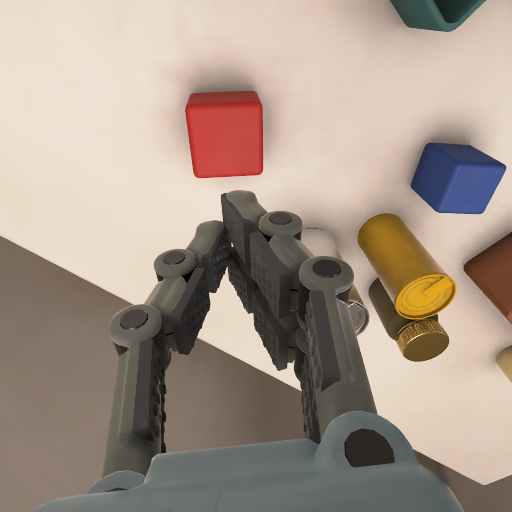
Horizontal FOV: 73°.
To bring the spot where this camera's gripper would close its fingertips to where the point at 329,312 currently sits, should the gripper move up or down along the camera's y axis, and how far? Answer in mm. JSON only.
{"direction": "down", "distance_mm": 17}

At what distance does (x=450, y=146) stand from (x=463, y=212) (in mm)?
66

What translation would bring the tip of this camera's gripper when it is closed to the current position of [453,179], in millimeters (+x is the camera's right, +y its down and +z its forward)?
(185, -63, 157)

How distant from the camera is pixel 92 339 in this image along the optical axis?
123.5 centimetres

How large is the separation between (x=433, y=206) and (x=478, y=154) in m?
0.061

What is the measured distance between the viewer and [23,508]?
2.671ft

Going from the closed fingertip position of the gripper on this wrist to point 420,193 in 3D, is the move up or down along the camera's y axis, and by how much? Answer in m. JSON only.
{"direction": "up", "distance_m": 0.059}

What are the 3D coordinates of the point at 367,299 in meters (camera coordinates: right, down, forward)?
(0.151, 0.059, 0.465)

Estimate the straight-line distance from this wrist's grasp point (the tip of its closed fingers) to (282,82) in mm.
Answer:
216

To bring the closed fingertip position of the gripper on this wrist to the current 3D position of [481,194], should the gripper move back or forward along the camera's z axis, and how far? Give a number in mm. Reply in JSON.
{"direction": "forward", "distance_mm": 168}

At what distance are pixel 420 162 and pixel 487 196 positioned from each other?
0.226 ft

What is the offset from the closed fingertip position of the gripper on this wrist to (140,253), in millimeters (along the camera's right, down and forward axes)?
(-120, 1, 246)

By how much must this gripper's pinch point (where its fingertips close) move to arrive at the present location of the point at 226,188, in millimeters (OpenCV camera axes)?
(-19, -65, 208)

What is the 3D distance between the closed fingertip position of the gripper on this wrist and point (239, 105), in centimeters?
16.1

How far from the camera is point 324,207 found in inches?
14.81

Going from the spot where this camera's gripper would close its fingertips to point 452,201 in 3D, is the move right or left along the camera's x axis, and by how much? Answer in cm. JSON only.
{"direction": "right", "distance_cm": 19.1}

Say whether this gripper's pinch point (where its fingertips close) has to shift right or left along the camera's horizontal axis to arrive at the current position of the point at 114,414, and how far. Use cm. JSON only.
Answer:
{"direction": "left", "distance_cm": 2.2}

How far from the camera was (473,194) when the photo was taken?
312mm

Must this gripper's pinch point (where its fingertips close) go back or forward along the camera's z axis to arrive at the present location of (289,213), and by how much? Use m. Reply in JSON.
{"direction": "back", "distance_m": 0.025}

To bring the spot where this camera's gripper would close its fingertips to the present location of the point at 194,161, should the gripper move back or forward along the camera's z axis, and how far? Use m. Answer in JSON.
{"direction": "forward", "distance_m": 0.139}
